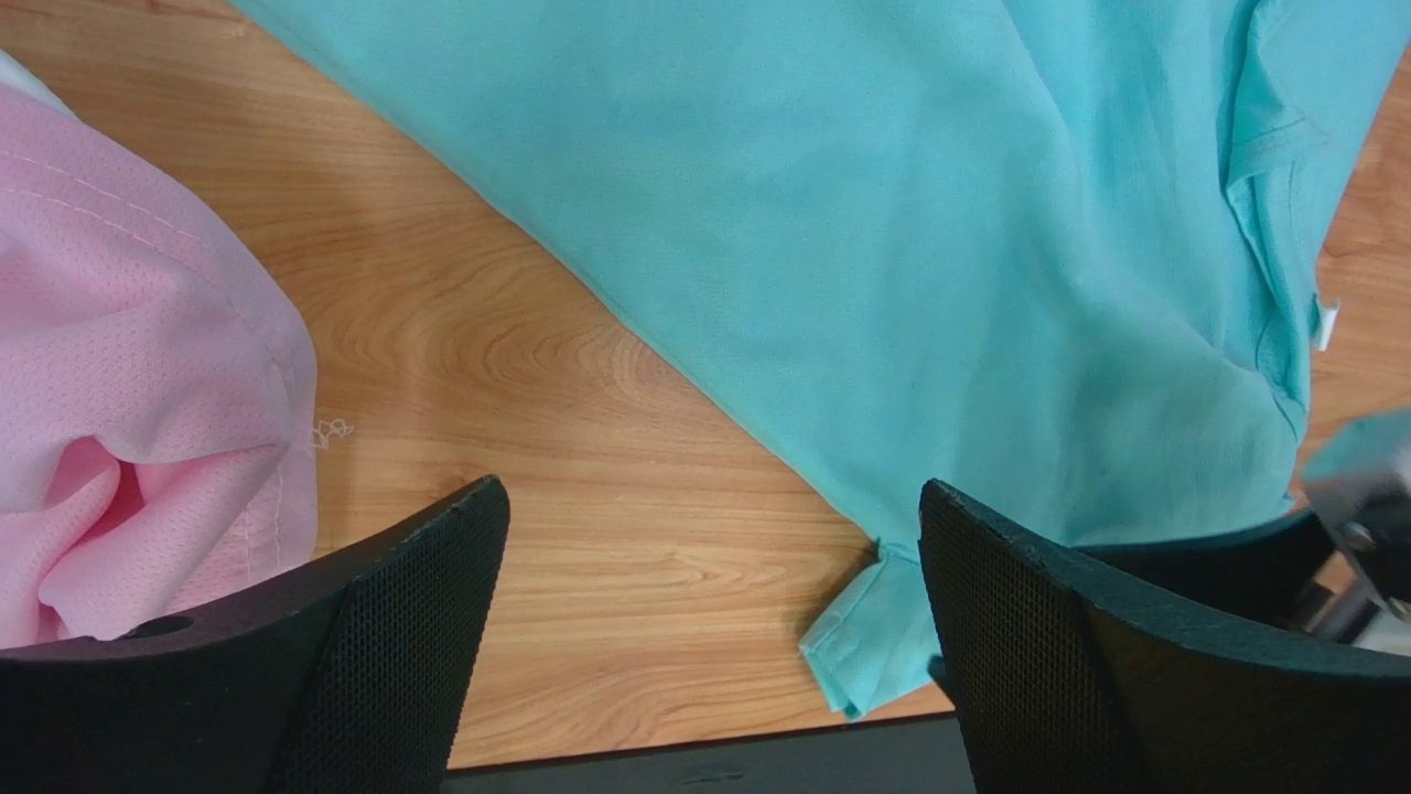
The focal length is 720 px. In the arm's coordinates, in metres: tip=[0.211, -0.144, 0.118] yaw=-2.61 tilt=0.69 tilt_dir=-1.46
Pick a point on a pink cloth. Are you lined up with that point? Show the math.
Pink cloth: pixel (159, 508)
Where the gripper would land if it went straight down: (611, 380)
Offset right in the image: about -0.100 m
Offset up in the image: about 0.006 m (as if seen from straight overhead; perspective puts the point's pixel below the landing spot)
Image right, in the arm's axes = (cos(yaw), sin(yaw)) = (cos(-2.61), sin(-2.61)) = (-0.862, -0.507)
Image up, in the arm's axes = (-sin(yaw), cos(yaw)) = (0.507, -0.862)
Move = offset right * image right + offset up * image up = -0.100 * (-0.862, -0.507) + 0.006 * (0.507, -0.862) = (0.089, 0.046) m
Target = tip + move = (0.211, -0.144) + (0.089, 0.046) = (0.300, -0.098) m
Length of the move = sqrt(0.089^2 + 0.046^2) = 0.100 m
Lined up (within 0.02 m)? 0.100 >= 0.02, so no
